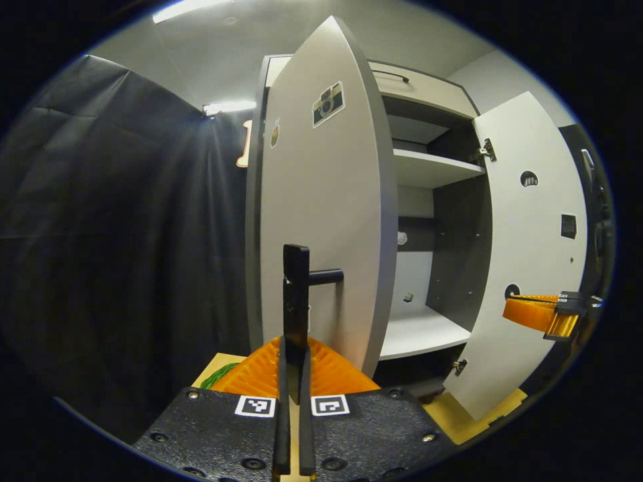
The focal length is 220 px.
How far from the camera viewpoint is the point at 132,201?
42.2 cm

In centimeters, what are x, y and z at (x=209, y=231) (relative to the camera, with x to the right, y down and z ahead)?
(-43.5, -4.2, 75.7)

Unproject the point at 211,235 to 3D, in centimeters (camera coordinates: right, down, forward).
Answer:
(-43.0, -2.6, 76.0)

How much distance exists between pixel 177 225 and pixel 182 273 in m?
0.193

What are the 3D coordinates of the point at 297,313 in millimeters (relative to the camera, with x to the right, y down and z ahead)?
(-13, 48, 118)

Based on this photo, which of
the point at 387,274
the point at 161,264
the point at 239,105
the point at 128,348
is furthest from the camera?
the point at 239,105

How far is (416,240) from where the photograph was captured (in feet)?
2.010

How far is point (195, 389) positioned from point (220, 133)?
41.35 inches

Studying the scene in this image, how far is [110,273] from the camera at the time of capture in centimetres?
34.6

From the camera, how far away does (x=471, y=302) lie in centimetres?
41.8

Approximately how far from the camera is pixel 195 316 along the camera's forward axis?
65.8cm

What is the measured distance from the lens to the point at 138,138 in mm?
397

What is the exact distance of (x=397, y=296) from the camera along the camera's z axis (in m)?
0.626

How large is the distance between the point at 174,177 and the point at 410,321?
0.916 meters

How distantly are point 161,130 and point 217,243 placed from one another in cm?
54.9

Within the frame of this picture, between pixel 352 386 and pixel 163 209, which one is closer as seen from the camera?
pixel 352 386

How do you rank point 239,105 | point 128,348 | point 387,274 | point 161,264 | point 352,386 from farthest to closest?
point 239,105 > point 161,264 > point 128,348 > point 387,274 > point 352,386

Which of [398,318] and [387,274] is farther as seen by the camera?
[398,318]

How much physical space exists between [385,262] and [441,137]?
610 millimetres

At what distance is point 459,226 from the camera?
0.492 meters

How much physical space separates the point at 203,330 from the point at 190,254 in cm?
35.1

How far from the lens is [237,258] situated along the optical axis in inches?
31.08
